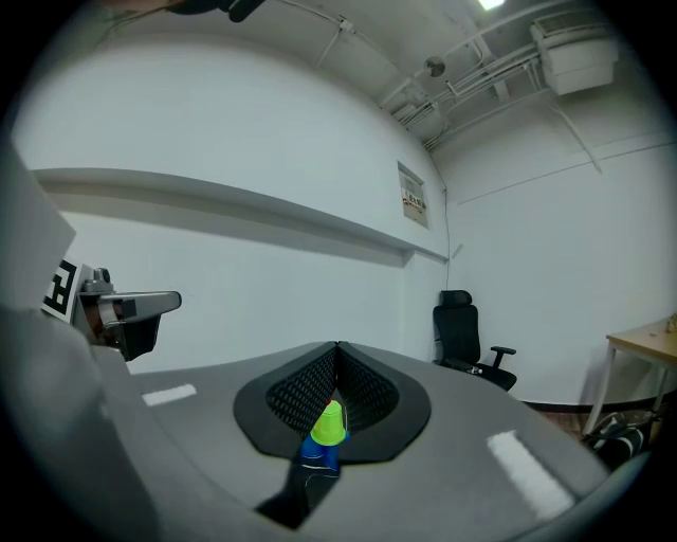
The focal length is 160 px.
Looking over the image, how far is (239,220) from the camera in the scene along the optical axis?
0.647m

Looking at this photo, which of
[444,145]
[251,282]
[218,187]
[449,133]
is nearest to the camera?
[218,187]

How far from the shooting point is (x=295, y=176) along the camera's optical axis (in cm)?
65.2

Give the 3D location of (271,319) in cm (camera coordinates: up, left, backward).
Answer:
(-25.0, 31.4, -68.1)

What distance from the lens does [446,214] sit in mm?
1603

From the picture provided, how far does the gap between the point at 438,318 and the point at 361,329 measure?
797mm

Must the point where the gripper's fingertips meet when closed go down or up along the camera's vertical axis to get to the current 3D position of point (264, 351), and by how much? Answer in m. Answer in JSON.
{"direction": "down", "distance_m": 0.345}

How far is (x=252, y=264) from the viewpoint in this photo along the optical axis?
66.6 cm

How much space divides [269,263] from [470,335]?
1718mm

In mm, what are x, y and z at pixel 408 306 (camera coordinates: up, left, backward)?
(-326, -548, -1175)

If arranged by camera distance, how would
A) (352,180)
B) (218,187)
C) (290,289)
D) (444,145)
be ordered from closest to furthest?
(218,187) < (290,289) < (352,180) < (444,145)

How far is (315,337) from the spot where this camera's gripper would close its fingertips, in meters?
0.765

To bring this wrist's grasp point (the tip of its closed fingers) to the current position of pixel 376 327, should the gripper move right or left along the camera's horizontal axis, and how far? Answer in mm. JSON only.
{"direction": "right", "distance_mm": 258}

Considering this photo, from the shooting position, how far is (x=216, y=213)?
588 mm

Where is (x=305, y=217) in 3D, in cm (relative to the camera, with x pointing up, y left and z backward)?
(24.4, 17.5, -78.6)

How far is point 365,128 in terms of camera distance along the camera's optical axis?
1.015m

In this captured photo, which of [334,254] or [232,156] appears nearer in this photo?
[232,156]

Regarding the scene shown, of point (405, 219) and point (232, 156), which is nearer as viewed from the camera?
point (232, 156)

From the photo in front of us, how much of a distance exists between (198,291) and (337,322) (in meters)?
0.703

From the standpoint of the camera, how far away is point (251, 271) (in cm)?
65.9

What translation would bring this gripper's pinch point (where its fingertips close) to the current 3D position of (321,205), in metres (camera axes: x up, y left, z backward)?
(0.327, 0.078, -0.600)

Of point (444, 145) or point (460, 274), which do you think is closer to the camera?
point (460, 274)

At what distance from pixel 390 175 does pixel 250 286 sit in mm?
1181

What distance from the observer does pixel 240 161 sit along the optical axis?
1.708 ft

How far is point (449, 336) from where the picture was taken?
45.80 inches

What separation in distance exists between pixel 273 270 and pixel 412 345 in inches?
44.41

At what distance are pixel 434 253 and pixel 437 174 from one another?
1235mm
